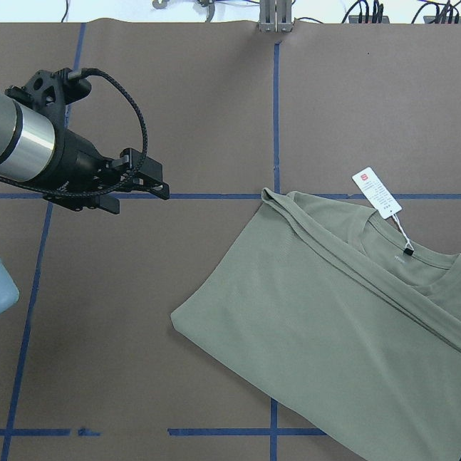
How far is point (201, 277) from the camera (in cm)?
84.6
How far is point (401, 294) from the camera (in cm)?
82.8
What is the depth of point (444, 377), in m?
0.780
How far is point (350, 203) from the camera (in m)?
0.890
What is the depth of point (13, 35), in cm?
102.6
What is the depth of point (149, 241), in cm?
86.3
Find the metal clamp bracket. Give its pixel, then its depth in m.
(209, 5), 1.190 m
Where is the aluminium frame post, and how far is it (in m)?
(274, 16), 0.991 m
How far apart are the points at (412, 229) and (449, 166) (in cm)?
15.3
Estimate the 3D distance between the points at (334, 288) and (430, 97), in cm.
44.5
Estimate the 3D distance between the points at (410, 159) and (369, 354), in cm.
37.7
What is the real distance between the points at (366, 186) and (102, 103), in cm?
53.4
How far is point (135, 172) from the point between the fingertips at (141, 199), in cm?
11.5
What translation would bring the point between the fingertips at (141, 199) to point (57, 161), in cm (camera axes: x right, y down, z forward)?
-3.9, -2.1, -16.7
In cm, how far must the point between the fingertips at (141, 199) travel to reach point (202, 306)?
20.6
